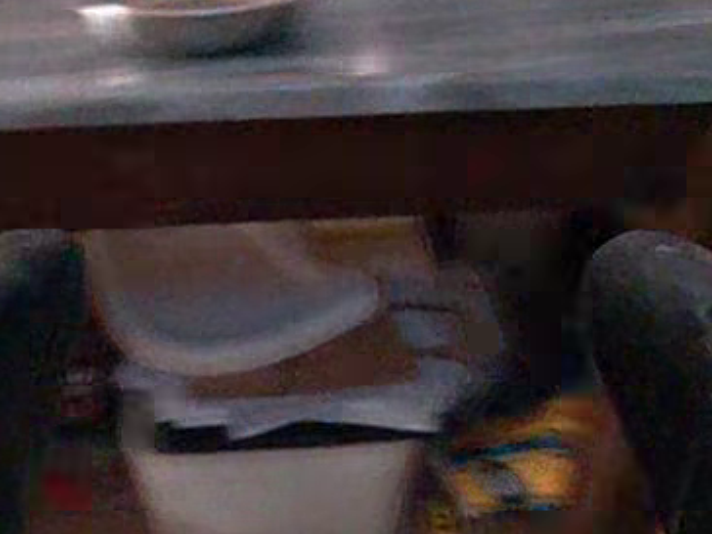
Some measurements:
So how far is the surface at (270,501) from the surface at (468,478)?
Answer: Roughly 234 millimeters
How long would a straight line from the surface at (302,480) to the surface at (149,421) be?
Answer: Roughly 170 millimeters
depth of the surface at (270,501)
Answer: Roughly 862 millimeters
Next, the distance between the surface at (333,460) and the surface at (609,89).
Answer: Roughly 546 millimeters
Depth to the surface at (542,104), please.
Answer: Roughly 387 millimeters
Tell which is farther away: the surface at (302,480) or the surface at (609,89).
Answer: The surface at (302,480)
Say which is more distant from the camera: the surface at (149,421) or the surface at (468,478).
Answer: The surface at (468,478)
